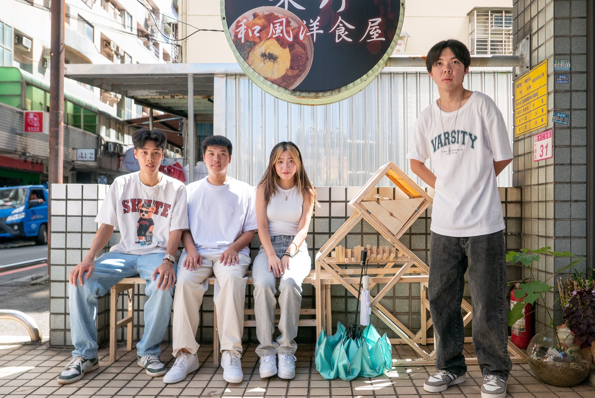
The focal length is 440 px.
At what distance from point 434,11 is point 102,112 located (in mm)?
18754

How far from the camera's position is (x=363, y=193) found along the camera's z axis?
3.01 m

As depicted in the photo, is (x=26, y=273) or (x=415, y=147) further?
(x=26, y=273)

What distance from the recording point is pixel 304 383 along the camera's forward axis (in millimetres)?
2711

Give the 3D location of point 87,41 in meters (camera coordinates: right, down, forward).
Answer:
(-11.19, -8.37, 23.17)

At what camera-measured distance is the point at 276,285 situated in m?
3.00

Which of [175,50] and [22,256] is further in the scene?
[175,50]

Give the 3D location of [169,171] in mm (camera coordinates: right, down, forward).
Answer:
(-2607, -560, 8859)

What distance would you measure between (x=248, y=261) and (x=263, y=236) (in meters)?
0.22

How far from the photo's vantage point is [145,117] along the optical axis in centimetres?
1334

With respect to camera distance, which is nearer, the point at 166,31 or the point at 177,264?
the point at 177,264

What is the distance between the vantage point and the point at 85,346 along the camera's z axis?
9.50 ft

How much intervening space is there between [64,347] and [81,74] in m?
4.30

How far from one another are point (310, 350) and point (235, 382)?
0.83 m

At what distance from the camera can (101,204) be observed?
3471 mm

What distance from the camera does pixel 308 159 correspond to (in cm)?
586

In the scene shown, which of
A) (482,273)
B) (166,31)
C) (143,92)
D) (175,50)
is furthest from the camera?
(166,31)

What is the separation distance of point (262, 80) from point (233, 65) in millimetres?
3067

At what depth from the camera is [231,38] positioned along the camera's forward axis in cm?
301

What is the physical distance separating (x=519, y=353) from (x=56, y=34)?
6667 millimetres

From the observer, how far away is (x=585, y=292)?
2.69 meters

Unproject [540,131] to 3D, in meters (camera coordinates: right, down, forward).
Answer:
(1.80, -0.50, 3.22)

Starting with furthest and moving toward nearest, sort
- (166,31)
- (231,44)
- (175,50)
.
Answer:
(166,31) > (175,50) > (231,44)
